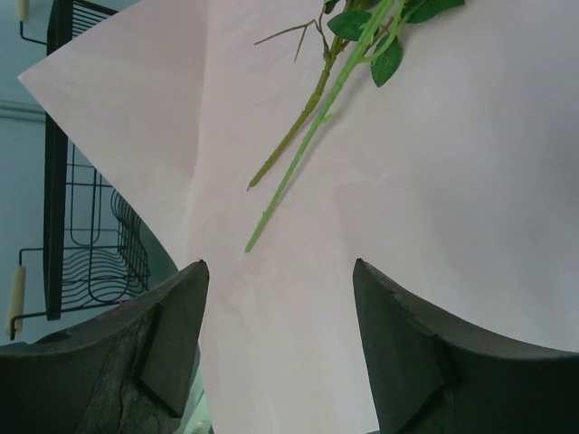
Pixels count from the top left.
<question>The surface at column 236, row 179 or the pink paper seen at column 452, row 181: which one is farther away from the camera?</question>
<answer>the surface at column 236, row 179</answer>
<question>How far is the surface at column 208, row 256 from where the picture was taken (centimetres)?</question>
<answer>roughly 43.7 cm</answer>
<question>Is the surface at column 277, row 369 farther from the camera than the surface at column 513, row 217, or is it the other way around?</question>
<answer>the surface at column 277, row 369</answer>
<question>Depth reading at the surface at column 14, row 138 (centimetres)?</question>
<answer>roughly 80.0 cm</answer>
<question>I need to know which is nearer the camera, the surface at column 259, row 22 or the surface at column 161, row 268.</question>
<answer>the surface at column 259, row 22</answer>
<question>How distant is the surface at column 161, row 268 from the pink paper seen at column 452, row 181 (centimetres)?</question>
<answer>roughly 49.7 cm</answer>
